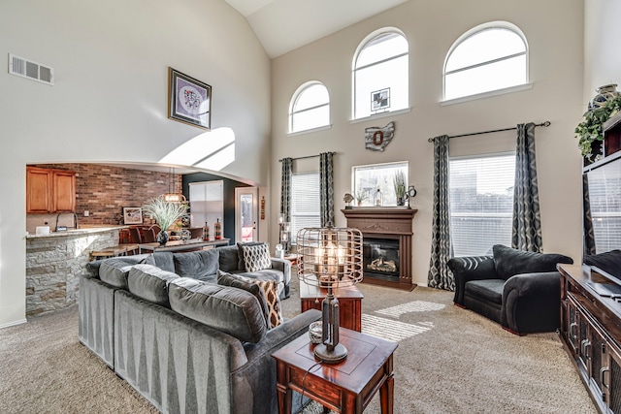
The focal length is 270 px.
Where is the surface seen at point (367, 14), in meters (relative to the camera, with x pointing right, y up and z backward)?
(1.11, 3.76, -5.30)

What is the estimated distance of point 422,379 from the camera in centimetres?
214

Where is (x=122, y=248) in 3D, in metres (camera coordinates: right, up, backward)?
(-3.15, -0.70, -4.56)

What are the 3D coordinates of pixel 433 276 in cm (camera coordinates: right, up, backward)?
(205, -117, -454)

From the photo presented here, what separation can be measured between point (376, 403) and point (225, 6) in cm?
715

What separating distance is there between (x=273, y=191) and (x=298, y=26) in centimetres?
373

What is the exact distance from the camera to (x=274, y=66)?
6.87 metres

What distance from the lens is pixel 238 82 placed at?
6035 mm

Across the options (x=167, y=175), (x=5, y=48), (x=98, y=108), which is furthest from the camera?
(x=167, y=175)

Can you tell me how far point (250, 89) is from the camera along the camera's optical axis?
20.8 ft

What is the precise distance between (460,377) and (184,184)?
962 centimetres

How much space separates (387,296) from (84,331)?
375 centimetres

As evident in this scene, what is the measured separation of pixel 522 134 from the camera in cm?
389

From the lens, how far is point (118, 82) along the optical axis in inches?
163

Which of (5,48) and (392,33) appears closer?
(5,48)

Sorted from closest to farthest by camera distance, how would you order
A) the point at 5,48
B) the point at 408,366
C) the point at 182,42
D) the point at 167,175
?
the point at 408,366, the point at 5,48, the point at 182,42, the point at 167,175

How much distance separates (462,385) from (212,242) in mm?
4484

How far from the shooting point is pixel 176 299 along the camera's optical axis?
1688 mm

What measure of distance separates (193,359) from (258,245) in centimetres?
273

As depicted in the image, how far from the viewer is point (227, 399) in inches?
51.5

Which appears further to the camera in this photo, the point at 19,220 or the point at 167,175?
the point at 167,175

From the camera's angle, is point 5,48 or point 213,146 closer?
point 5,48

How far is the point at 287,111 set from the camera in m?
6.58
